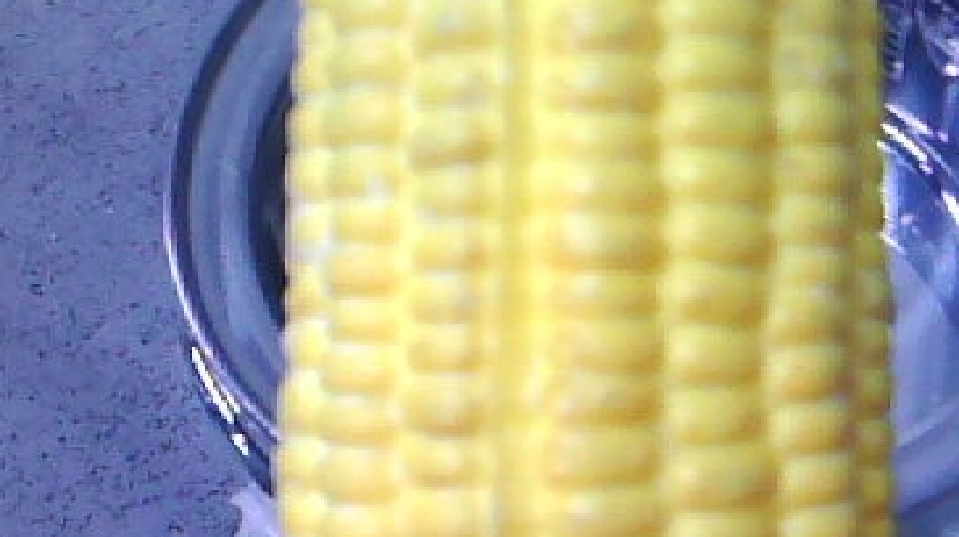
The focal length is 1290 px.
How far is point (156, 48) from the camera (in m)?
0.545
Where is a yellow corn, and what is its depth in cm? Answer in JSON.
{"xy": [583, 480], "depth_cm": 7.8}
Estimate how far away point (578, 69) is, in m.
0.080
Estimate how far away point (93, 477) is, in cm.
43.3
